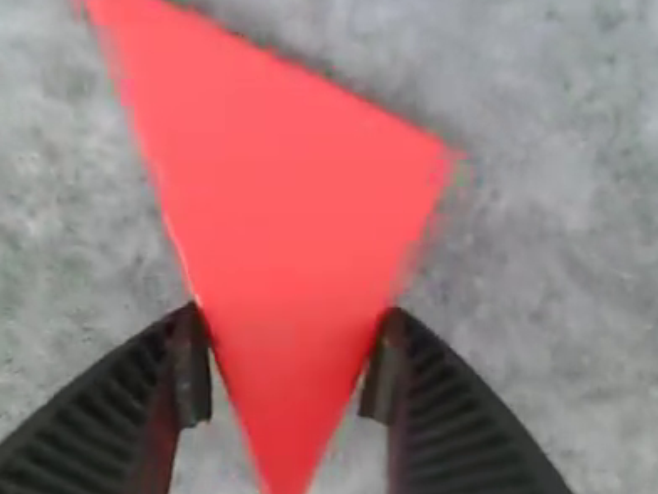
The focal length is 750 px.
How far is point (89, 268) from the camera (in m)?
0.16
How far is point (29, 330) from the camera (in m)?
0.17
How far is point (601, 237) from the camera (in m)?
0.14
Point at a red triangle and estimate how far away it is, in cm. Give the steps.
Location: (299, 192)
Opposite edges: (177, 252), (447, 150)
Apparent size = √((447 - 177)² + (252 - 150)²) = 289 px
True size ≈ 5.0 cm
Distance from the camera = focal length × true size / apparent size = 750 × 5.0 / 289 = 13.0 cm
